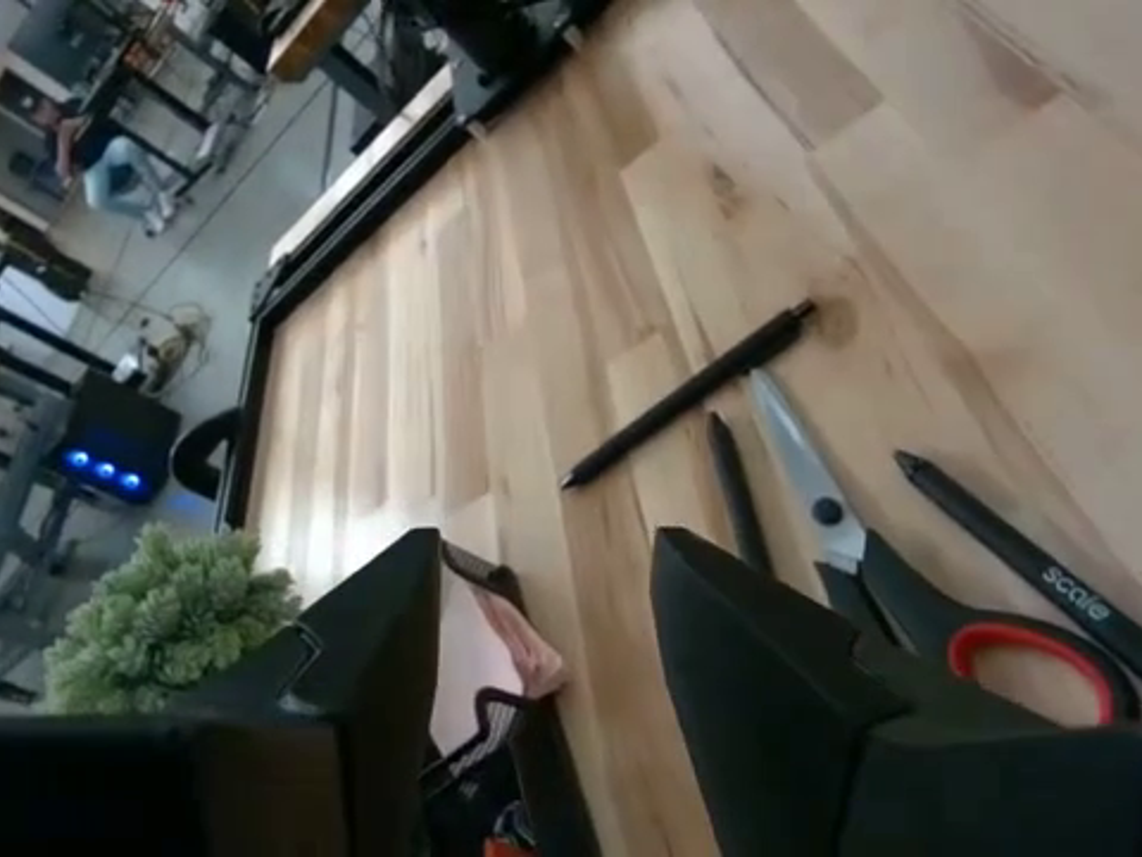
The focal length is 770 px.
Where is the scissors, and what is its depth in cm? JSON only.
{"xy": [879, 591], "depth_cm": 25.9}
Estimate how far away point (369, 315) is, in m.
0.678
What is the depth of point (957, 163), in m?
0.317
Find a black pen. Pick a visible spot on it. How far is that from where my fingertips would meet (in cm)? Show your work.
Where the fingertips would meet: pixel (562, 570), depth ≈ 11.0 cm
Black pen: pixel (774, 336), depth ≈ 33.9 cm
Forward = object depth - fingertip depth = 33.9 - 11.0 = 22.9 cm
Right of the fingertips ≈ 11.5 cm
Down from the fingertips ≈ -6.2 cm
Straight-line distance = √(forward² + right² + down²) = √(22.9² + 11.5² + (-6.2)²) = 26.4 cm
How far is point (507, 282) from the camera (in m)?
0.535
